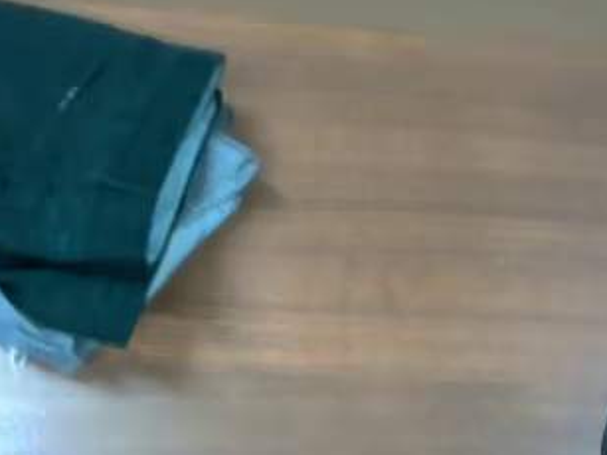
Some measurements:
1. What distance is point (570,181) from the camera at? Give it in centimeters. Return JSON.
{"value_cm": 61.9}
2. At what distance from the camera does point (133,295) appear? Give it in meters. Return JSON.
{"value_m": 0.415}
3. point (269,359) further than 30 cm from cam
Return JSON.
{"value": true}
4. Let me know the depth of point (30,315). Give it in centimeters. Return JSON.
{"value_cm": 40.8}
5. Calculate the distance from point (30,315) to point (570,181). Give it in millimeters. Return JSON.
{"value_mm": 490}
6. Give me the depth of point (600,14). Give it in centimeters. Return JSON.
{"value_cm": 67.6}
